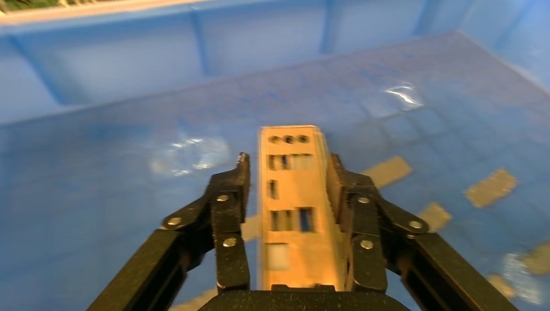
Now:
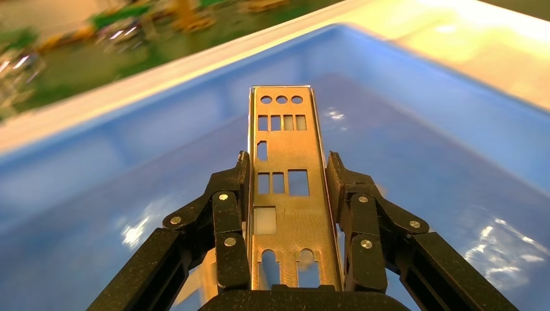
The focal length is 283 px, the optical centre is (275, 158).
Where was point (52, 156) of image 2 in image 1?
[142, 32]
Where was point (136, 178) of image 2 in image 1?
[220, 87]
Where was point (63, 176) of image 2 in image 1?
[147, 61]
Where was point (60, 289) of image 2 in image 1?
[125, 181]
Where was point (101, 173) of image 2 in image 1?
[185, 71]
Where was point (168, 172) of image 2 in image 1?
[257, 90]
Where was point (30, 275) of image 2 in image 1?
[98, 158]
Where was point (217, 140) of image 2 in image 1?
[317, 68]
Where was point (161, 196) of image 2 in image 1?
[246, 113]
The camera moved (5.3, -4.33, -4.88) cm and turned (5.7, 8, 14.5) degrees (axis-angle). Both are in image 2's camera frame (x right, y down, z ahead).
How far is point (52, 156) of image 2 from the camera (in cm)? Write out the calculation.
In image 1: (142, 32)
Lens distortion: small
With the camera's turn undone = (142, 32) rotated by (-5.7, -8, -14.5) degrees = (70, 99)
Parallax in y = 99 - 156 = -57 px
Pixels from centre = 99 - 158 = -59 px
Depth = (focal length * move down - pixels from centre * move ahead) / parallax = (283 * (-4.33) - (-59) * (-4.88)) / (-57) = (-1225.39 - 287.92) / (-57) = -1513.31 / (-57) = 26.5 cm
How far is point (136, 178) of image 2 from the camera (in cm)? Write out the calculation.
In image 1: (220, 87)
Lens distortion: small
With the camera's turn undone = (220, 87) rotated by (-5.7, -8, -14.5) degrees = (166, 135)
Parallax in y = 135 - 178 = -43 px
Pixels from centre = 135 - 158 = -23 px
Depth = (focal length * move down - pixels from centre * move ahead) / parallax = (283 * (-4.33) - (-23) * (-4.88)) / (-43) = (-1225.39 - 112.24) / (-43) = -1337.63 / (-43) = 31.1 cm
